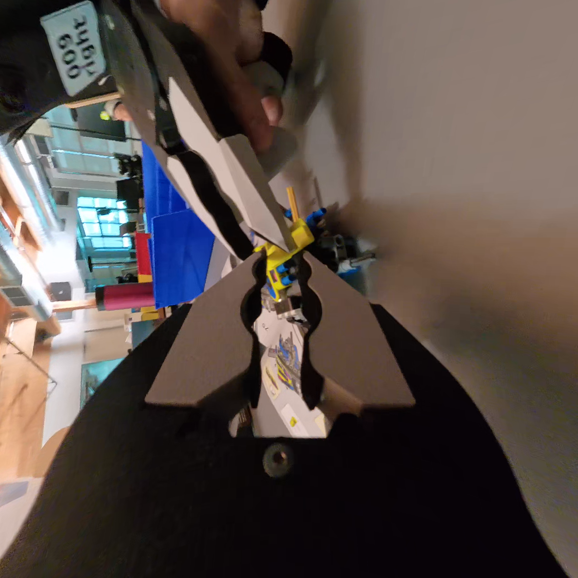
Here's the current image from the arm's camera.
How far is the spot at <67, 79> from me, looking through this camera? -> 14.0 centimetres
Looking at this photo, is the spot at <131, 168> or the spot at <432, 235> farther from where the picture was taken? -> the spot at <131, 168>
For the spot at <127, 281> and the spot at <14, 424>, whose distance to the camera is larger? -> the spot at <14, 424>
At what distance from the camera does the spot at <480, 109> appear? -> 10.1 centimetres
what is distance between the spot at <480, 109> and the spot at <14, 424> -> 688.5 centimetres
